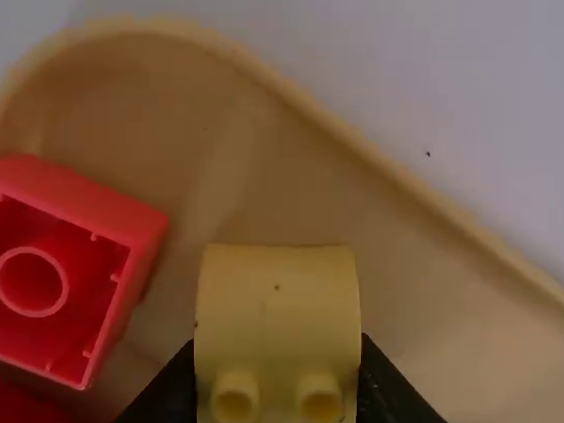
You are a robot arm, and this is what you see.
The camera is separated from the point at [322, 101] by 3.4 in.
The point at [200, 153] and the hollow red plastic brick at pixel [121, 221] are 0.9 in apart.
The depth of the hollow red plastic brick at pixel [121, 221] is 2.9 in.
